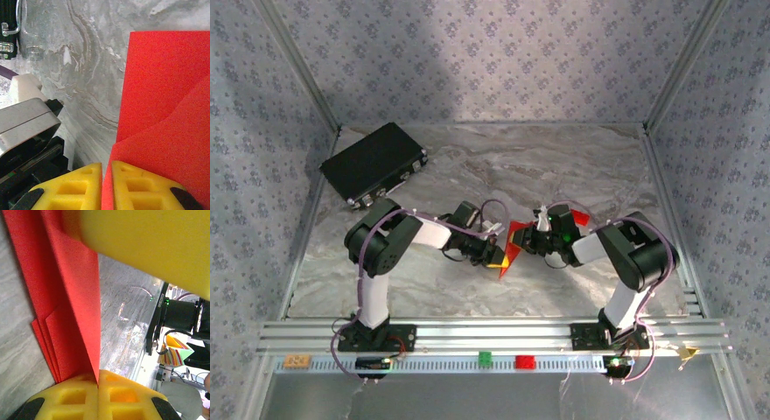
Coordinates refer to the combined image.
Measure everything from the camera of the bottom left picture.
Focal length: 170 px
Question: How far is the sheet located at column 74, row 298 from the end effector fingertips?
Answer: roughly 4.9 cm

